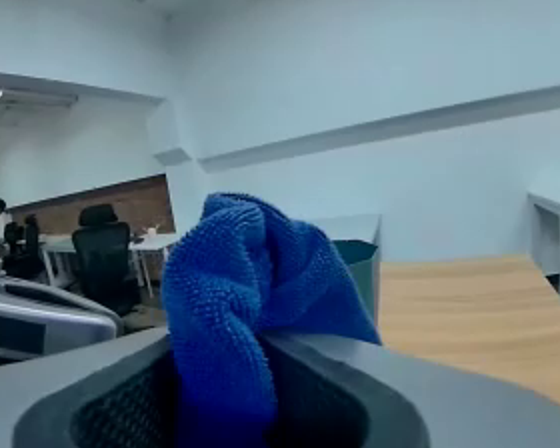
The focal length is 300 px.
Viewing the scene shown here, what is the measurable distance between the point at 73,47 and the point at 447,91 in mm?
2913

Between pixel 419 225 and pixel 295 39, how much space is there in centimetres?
190.1

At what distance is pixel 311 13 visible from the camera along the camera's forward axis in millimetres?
2260

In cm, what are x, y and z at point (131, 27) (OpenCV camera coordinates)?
(-136.2, -184.8, 225.4)

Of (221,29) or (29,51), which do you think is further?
(221,29)

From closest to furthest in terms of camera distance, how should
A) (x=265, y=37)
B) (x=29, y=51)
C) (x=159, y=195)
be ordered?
(x=29, y=51)
(x=265, y=37)
(x=159, y=195)

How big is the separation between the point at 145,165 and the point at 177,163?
1.702 feet

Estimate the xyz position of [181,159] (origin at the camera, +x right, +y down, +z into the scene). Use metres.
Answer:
(-1.036, -0.676, 3.018)

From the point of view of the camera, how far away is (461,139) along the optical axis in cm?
222.9

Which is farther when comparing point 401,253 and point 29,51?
point 401,253

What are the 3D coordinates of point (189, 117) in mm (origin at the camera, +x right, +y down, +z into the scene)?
(-931, -1108, 2914)

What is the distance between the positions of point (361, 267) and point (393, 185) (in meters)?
2.070

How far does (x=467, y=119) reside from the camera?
2.174m

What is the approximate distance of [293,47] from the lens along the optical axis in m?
2.390

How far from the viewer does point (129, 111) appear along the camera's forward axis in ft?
10.500

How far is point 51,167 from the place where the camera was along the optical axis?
4014 mm

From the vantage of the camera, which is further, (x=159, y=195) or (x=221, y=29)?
(x=159, y=195)

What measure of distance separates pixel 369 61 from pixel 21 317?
8.665ft

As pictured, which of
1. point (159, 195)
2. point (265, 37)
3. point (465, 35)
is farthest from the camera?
point (159, 195)

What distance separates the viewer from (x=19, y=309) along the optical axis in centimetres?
13.8

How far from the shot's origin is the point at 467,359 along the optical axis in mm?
689

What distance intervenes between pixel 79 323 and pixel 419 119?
2.638 meters

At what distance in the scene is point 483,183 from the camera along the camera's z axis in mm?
2244
